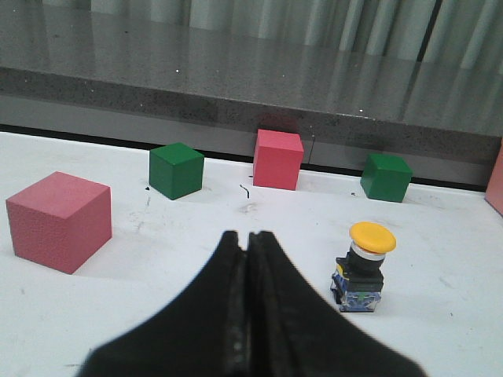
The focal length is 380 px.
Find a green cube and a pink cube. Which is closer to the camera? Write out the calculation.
Green cube: pixel (175, 170), depth ≈ 44.7 cm
Pink cube: pixel (60, 216), depth ≈ 31.1 cm
Depths: 31.1 < 44.7
Closer to the camera: pink cube
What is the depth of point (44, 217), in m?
0.315
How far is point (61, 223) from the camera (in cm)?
31.2
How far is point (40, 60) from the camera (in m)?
0.572
